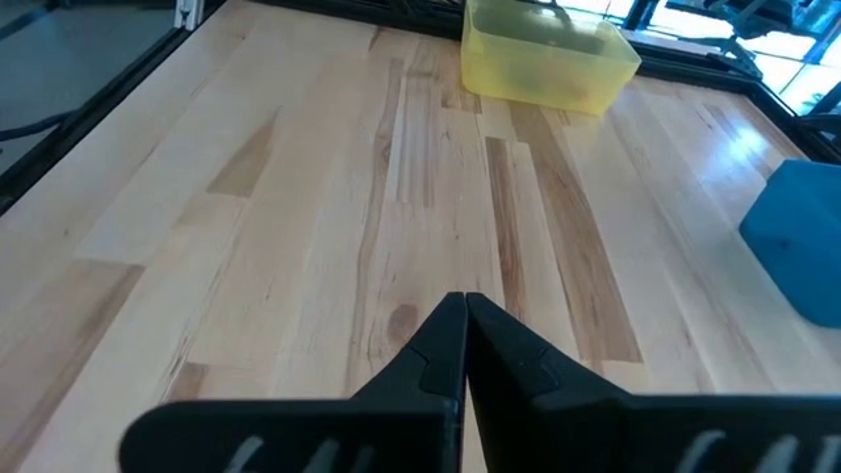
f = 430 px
To point right at the yellow bin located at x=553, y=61, I need to shift 117 mm to the right and 73 mm up.
Ignoring sideways offset, the yellow bin is ahead of the fingertips along the tool axis by 374 mm.
